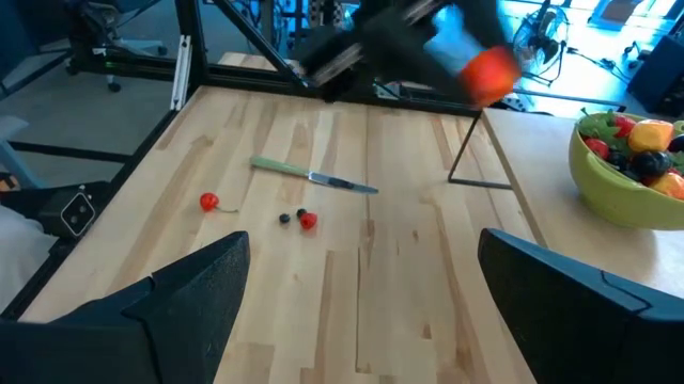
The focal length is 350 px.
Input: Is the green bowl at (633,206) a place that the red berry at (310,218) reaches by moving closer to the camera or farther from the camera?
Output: closer
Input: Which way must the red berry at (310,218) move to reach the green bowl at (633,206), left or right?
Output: right
